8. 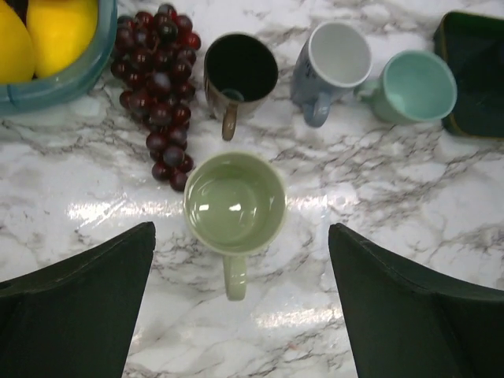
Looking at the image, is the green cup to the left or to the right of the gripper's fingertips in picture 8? Right
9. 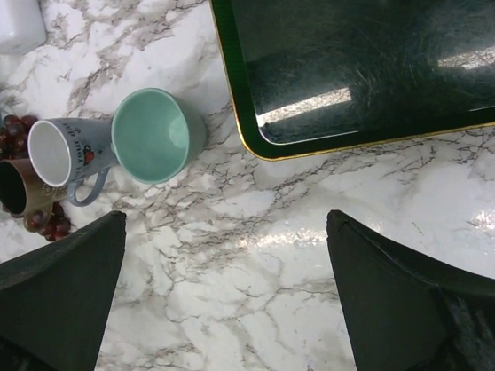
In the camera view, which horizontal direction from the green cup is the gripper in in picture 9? Right
